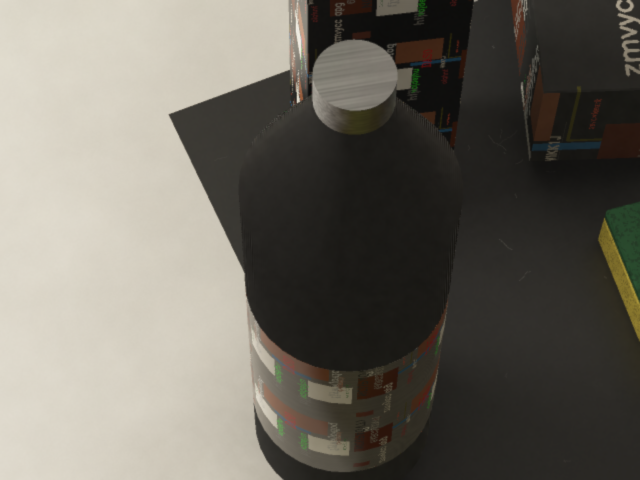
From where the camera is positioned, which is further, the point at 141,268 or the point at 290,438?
the point at 141,268

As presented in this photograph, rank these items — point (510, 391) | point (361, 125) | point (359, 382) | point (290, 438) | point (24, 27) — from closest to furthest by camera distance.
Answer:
point (361, 125)
point (359, 382)
point (290, 438)
point (510, 391)
point (24, 27)

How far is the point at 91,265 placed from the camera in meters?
0.951

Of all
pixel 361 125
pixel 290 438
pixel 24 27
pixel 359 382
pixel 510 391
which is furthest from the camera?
pixel 24 27

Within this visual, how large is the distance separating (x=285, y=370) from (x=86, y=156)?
0.260 metres

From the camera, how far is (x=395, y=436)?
0.832m

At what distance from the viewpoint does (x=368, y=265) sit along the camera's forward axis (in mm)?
679

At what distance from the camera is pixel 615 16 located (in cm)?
94.4

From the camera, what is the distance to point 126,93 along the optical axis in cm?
100.3

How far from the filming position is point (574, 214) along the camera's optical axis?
96.6 centimetres

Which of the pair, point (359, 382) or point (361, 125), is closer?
point (361, 125)

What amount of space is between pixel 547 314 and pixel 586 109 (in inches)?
4.27

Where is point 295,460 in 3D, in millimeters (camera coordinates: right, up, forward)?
(-12, -105, 858)

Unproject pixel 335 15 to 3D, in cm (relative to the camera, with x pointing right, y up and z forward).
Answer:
(0.7, 9.9, 79.8)

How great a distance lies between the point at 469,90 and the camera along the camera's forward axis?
1004mm

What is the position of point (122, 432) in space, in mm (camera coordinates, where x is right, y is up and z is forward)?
(-99, -97, 906)

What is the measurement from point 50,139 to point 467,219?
23.2 centimetres

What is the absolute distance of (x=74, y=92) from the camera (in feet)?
3.290

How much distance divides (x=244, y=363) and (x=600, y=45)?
9.73 inches

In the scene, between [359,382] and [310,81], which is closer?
[359,382]

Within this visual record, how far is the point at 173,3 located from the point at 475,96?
182mm

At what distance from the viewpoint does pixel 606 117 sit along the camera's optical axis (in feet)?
3.100

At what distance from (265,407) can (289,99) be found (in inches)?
8.95
